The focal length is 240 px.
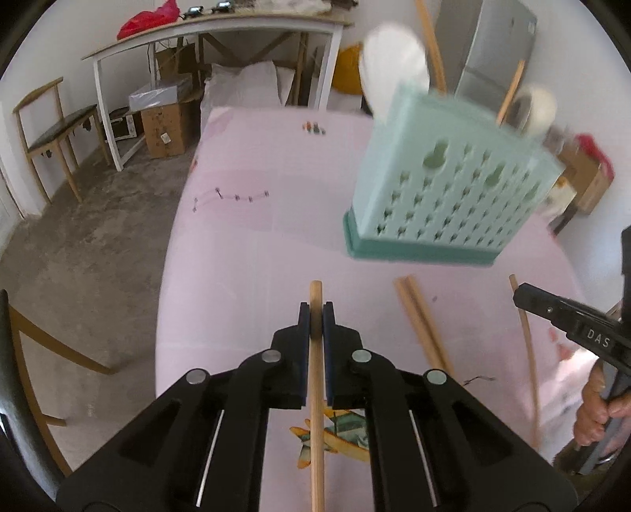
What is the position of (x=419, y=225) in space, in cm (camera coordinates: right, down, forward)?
(8.3, -2.0, 18.2)

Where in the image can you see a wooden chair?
(51, 133)

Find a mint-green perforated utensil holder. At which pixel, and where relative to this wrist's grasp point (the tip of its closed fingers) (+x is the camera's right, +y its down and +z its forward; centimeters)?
(445,189), offset (9.5, -8.0, 2.6)

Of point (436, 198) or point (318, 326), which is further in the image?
point (436, 198)

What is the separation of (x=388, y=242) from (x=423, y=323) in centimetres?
7.3

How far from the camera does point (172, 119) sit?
0.915 m

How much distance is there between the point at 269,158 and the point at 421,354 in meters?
0.270

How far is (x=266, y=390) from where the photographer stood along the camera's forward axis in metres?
0.065

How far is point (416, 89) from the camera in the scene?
0.106m

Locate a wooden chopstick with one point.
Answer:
(316, 433)

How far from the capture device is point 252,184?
0.246 m

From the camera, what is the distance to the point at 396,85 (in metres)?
0.116

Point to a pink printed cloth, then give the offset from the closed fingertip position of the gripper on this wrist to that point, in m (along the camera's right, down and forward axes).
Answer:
(252, 244), offset (-0.053, -0.040, 0.066)

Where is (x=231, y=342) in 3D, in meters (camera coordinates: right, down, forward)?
(-0.056, 0.060, 0.143)

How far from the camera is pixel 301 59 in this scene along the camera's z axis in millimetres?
1235

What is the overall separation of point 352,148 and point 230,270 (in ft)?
0.863

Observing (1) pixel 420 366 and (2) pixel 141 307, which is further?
(2) pixel 141 307

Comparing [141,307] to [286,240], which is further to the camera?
[141,307]

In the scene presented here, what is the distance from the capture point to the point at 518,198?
0.512 ft

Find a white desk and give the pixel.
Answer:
[221,23]

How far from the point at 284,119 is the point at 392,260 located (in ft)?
1.054

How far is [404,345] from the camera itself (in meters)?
0.160
